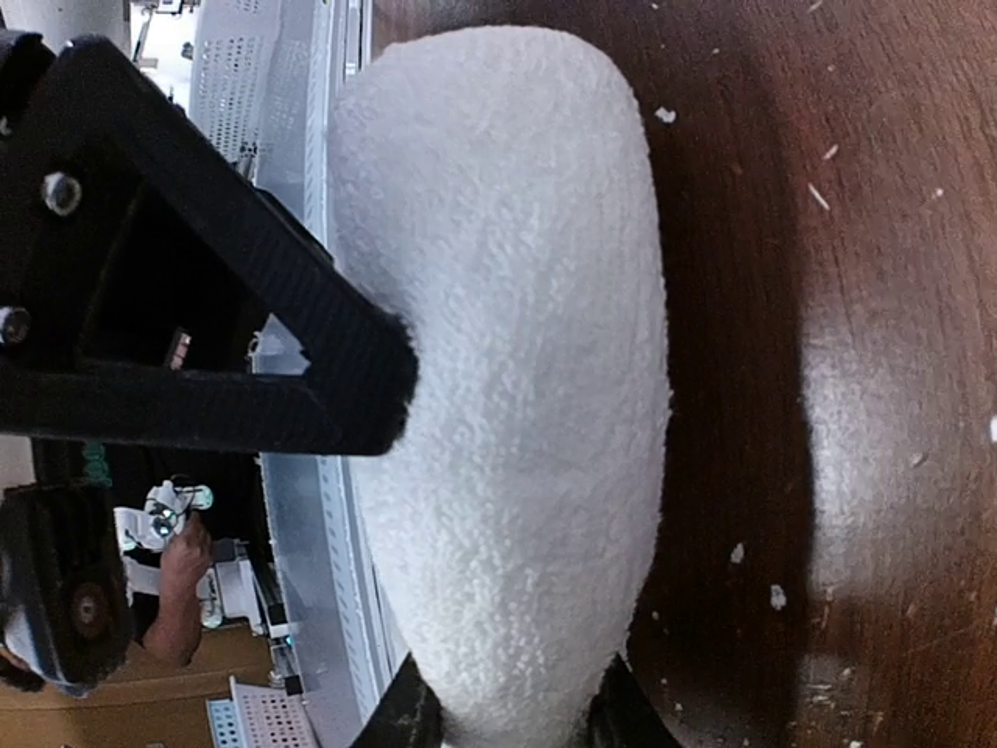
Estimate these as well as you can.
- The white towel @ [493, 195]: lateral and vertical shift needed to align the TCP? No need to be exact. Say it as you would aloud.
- left: zero centimetres, up: eight centimetres
